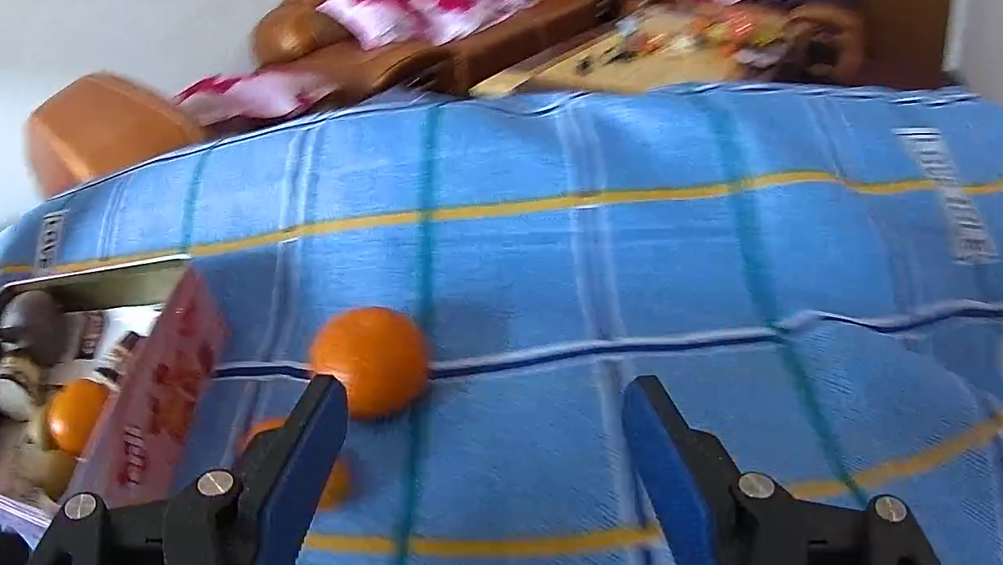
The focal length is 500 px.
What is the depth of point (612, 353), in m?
0.20
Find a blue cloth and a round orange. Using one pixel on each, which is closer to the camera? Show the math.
Blue cloth: at (750, 246), depth ≈ 21.7 cm
Round orange: at (374, 350), depth ≈ 18.1 cm
Compare the depths: 18.1 < 21.7
Closer to the camera: round orange
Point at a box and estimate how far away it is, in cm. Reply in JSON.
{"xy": [134, 450], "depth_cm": 15.1}
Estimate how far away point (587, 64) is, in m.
1.47
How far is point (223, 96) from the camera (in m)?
1.20
